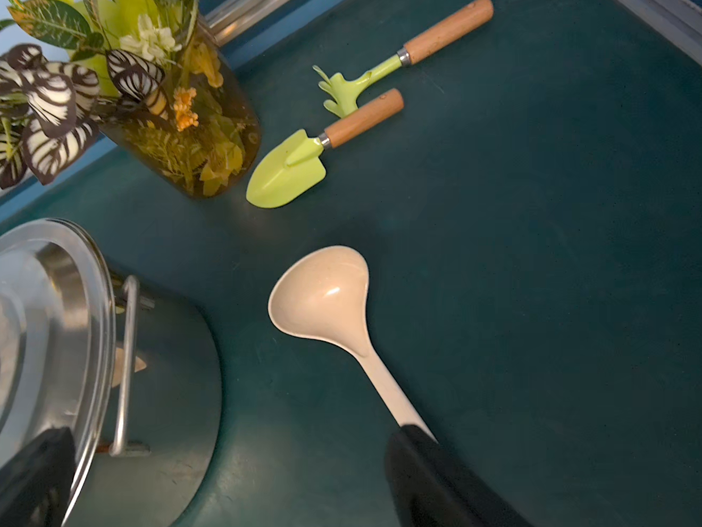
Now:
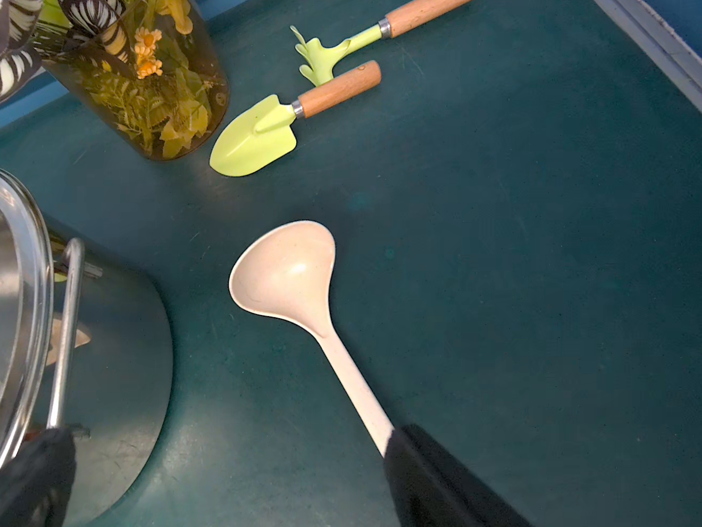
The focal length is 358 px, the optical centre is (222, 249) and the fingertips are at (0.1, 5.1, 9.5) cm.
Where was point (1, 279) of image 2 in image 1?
[73, 314]
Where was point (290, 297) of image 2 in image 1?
[327, 319]
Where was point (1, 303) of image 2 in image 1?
[74, 334]
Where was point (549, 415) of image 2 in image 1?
[606, 429]
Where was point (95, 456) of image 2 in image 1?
[154, 474]
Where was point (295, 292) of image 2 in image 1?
[332, 314]
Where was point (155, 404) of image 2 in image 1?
[207, 425]
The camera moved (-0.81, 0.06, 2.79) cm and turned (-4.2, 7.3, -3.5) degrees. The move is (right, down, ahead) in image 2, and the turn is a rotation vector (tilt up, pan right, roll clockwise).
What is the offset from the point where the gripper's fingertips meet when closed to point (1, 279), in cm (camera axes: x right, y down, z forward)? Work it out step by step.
Same point in image 1: (73, 314)
Lens distortion: small
Without the rotation = (73, 314) rotated by (4.2, -7.3, 3.5) degrees = (15, 279)
Parallax in x = 15 - 1 = 14 px
Pixels from centre = 15 - 222 = -207 px
Depth = (focal length × move right - pixels from centre × move ahead) / parallax = (358 × (-0.81) - (-207) × 2.79) / 14 = (-289.98 - (-577.53)) / 14 = 287.55 / 14 = 20.5 cm
Right of the camera = (x - centre x) × depth / focal length = (1 - 222) × 20.5 / 358 = -12.7 cm
Down from the camera = (y - centre y) × depth / focal length = (279 - 249) × 20.5 / 358 = 1.7 cm
Offset = (right, down, depth) - fingertips = (-12.7, 1.7, 20.5) - (0.1, 5.1, 9.5) = (-12.8, -3.4, 11.0) cm
Between the fingers? no
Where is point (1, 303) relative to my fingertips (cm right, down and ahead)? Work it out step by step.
Same point in image 1: (74, 334)
Lens distortion: small
Without the rotation = (74, 334) rotated by (4.2, -7.3, 3.5) degrees = (15, 300)
Parallax in x = 15 - 1 = 14 px
Pixels from centre = 15 - 222 = -207 px
Depth = (focal length × move right - pixels from centre × move ahead) / parallax = (358 × (-0.81) - (-207) × 2.79) / 14 = (-289.98 - (-577.53)) / 14 = 287.55 / 14 = 20.5 cm
Right of the camera ≈ -12.6 cm
Down from the camera ≈ 2.9 cm
Offset = (right, down, depth) - fingertips = (-12.6, 2.9, 20.5) - (0.1, 5.1, 9.5) = (-12.7, -2.2, 11.0) cm
Between the fingers? no
